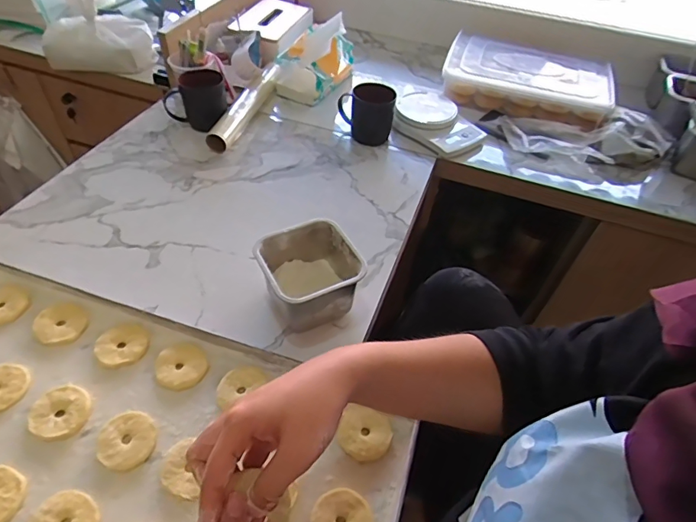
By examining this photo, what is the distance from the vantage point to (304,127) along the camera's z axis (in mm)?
910

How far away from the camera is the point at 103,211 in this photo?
0.707 m

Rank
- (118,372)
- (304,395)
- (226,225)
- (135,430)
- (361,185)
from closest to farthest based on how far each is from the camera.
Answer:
(304,395)
(135,430)
(118,372)
(226,225)
(361,185)

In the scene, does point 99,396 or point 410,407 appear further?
point 99,396

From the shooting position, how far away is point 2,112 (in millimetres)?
1158

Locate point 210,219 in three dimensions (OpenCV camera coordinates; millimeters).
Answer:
(-220, -67, 709)

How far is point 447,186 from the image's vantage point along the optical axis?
0.954 metres

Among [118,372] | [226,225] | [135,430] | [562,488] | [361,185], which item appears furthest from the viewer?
[361,185]

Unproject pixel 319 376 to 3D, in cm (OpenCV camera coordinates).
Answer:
(-2.0, 8.1, 31.0)

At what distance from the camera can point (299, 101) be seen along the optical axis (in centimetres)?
96.5

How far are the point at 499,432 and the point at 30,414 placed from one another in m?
0.484

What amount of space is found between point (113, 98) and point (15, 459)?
916mm

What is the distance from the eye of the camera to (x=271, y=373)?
1.771ft

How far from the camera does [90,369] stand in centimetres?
52.5

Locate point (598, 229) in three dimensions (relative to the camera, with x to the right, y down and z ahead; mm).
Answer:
(462, -58, 818)

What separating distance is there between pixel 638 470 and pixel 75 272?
66.8 centimetres

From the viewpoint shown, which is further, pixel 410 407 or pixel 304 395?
pixel 410 407

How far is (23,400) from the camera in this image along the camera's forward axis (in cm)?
49.6

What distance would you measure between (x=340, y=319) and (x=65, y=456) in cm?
33.8

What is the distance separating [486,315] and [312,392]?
0.312m

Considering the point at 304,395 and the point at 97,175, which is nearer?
the point at 304,395

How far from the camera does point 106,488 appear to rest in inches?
17.45

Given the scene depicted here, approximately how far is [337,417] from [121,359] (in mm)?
351
